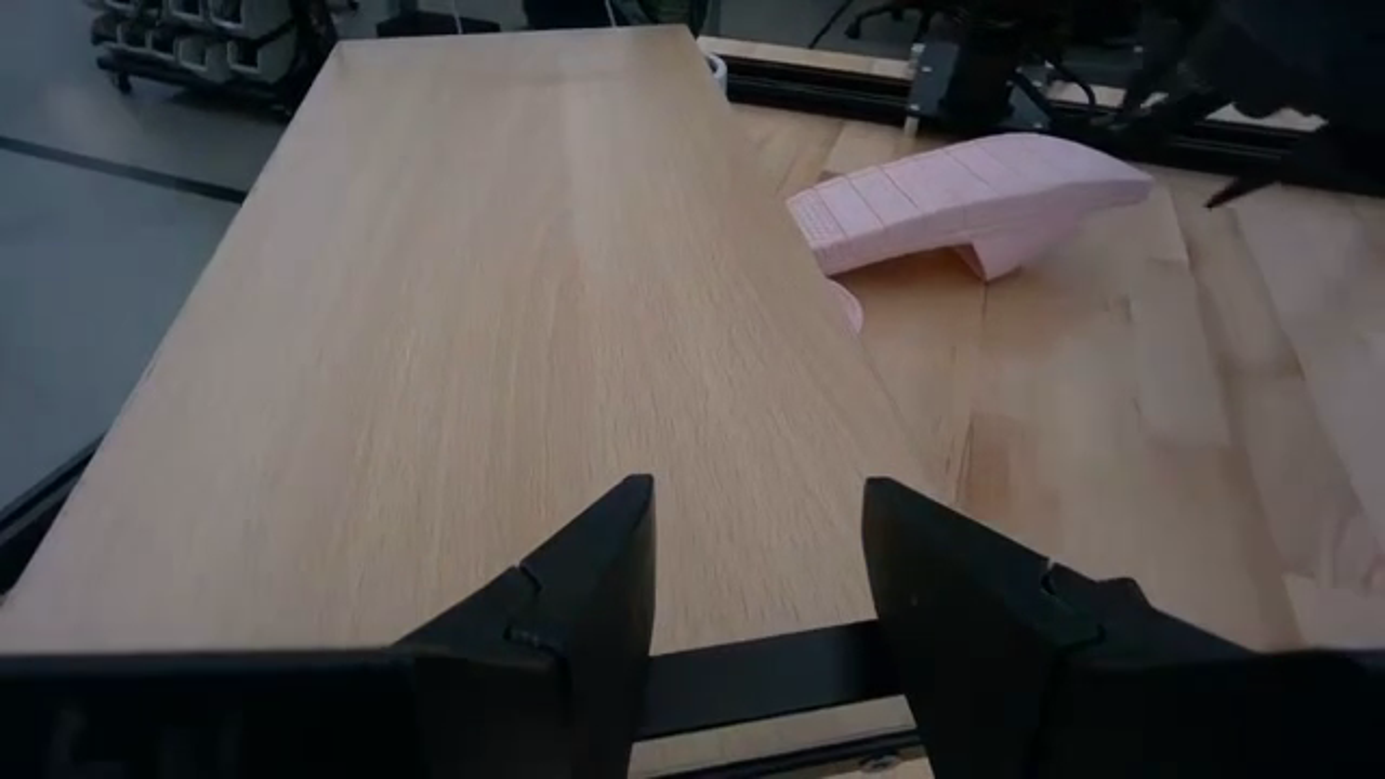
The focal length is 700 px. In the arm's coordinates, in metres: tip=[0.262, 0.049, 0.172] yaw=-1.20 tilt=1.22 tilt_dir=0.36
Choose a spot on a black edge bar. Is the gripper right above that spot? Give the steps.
Black edge bar: at (723, 684)
Going straight down, the gripper lands at: (743, 649)
Gap right in the image ~ -0.006 m
Gap up in the image ~ -0.017 m
Image right, in the arm's axes = (cos(yaw), sin(yaw)) = (cos(-1.20), sin(-1.20)) = (0.362, -0.932)
Image up, in the arm's axes = (-sin(yaw), cos(yaw)) = (0.932, 0.362)
Move = gap right * image right + gap up * image up = -0.006 * (0.362, -0.932) + (-0.017) * (0.932, 0.362) = (-0.018, -0.001) m
Goal = tip + move = (0.262, 0.049) + (-0.018, -0.001) = (0.244, 0.048) m
Distance to move = sqrt((-0.018)**2 + (-0.001)**2) = 0.018 m
Lined up (within 0.02 m)? 0.018 < 0.02, so yes
